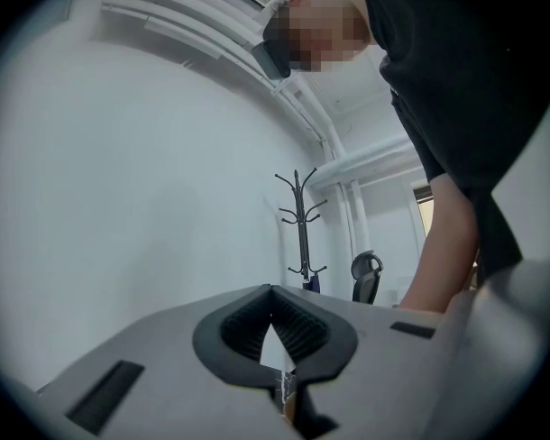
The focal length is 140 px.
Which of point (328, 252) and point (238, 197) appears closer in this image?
point (238, 197)

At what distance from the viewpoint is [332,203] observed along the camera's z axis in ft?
6.215

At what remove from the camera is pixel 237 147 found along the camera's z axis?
959mm

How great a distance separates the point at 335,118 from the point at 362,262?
6.981 feet

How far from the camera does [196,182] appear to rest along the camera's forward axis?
2.220ft

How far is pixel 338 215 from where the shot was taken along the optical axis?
180.4 centimetres

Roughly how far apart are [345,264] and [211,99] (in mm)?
2168

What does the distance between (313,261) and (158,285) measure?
1350 millimetres

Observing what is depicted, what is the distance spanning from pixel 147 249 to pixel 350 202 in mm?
1880

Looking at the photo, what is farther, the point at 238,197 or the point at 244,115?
the point at 244,115

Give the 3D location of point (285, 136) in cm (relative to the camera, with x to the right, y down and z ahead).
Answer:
(13.8, -106.7, 157.3)

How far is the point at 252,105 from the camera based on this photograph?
122.7 centimetres

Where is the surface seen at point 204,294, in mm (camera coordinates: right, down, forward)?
(-351, 375, 584)

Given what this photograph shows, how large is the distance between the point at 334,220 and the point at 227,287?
162.8 cm

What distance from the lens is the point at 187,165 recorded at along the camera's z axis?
653 millimetres

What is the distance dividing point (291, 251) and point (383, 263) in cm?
111.5

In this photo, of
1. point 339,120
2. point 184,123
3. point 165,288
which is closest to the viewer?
point 165,288

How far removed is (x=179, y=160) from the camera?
0.621 m

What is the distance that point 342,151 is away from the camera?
52.52 inches

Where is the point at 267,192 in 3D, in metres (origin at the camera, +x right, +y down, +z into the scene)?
(-0.063, -0.227, 1.102)

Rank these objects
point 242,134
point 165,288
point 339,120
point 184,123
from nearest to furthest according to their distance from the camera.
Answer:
1. point 165,288
2. point 184,123
3. point 242,134
4. point 339,120

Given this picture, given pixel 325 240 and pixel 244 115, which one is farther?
pixel 325 240

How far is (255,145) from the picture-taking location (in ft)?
3.672
